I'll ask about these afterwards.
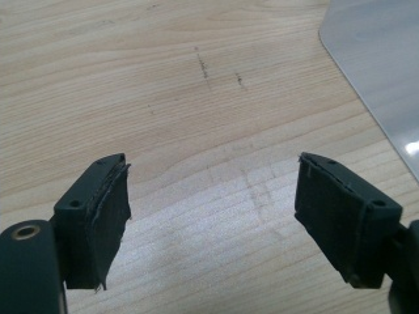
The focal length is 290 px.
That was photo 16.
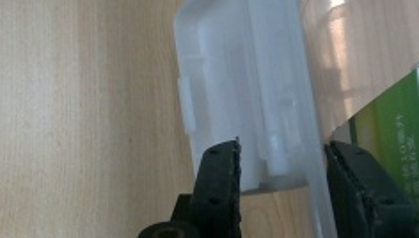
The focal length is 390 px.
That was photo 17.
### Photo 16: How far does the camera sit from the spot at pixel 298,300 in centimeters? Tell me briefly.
I'd say 14.3 cm.

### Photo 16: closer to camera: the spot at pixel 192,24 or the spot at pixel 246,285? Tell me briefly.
The spot at pixel 246,285 is nearer the lens.

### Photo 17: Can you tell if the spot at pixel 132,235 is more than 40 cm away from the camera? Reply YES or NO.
NO

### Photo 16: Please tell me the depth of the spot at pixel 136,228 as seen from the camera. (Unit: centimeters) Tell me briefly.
Maybe 15.7 cm.

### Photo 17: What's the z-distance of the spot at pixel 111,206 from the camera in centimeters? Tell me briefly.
About 18.5 cm.

